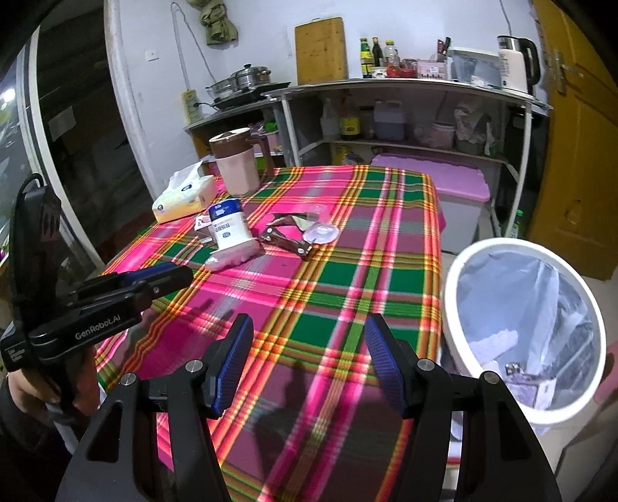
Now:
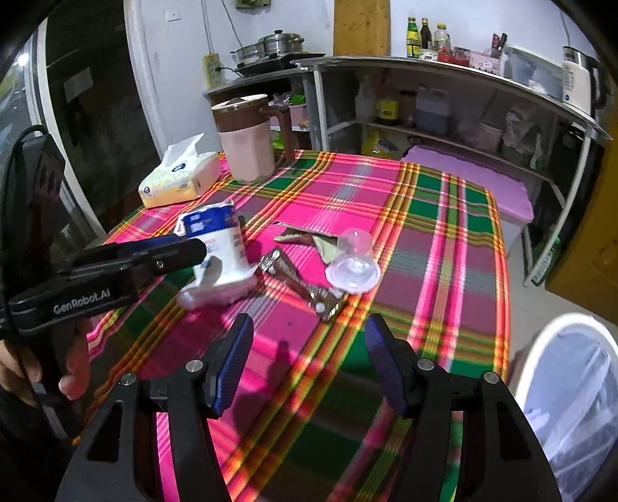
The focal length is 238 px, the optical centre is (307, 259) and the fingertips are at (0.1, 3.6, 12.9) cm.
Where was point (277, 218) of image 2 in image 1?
[267, 212]
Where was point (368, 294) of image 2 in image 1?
[331, 243]
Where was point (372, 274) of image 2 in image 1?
[333, 233]
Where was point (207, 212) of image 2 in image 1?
[225, 203]
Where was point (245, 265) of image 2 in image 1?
[250, 236]
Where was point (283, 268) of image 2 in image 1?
[275, 235]
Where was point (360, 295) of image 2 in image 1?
[326, 244]
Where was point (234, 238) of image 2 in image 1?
[243, 218]
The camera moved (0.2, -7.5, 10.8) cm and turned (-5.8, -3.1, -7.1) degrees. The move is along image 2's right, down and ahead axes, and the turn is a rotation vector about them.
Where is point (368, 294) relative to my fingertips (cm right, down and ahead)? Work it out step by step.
Same point in image 1: (331, 243)
Lens distortion: small
Without the rotation = (331, 243) rotated by (5.8, 3.1, 7.1) degrees = (348, 222)
Disparity in y = 222 - 294 = -72 px
Pixels from centre = 222 - 259 = -37 px
Depth = (focal length * move down - pixels from centre * move ahead) / disparity = (238 * (-7.5) - (-37) * 10.8) / (-72) = (-1785 - (-399.6)) / (-72) = -1385.4 / (-72) = 19.2 cm
Right of the camera ≈ 5.1 cm
Down from the camera ≈ 2.9 cm
Offset = (right, down, depth) - fingertips = (5.1, 2.9, 19.2) - (0.1, 3.6, 12.9) = (5.0, -0.7, 6.3) cm
Between the fingers? no
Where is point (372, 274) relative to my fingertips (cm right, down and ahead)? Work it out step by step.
Same point in image 1: (333, 233)
Lens distortion: small
Without the rotation = (333, 233) rotated by (5.8, 3.1, 7.1) degrees = (351, 212)
Disparity in y = 212 - 274 = -62 px
Pixels from centre = 212 - 259 = -47 px
Depth = (focal length * move down - pixels from centre * move ahead) / disparity = (238 * (-7.5) - (-47) * 10.8) / (-62) = (-1785 - (-507.6)) / (-62) = -1277.4 / (-62) = 20.6 cm
Right of the camera = (x - centre x) * depth / focal length = (372 - 307) * 20.6 / 238 = 5.6 cm
Down from the camera = (y - centre y) * depth / focal length = (274 - 259) * 20.6 / 238 = 1.3 cm
Offset = (right, down, depth) - fingertips = (5.6, 1.3, 20.6) - (0.1, 3.6, 12.9) = (5.5, -2.3, 7.7) cm
Between the fingers? no
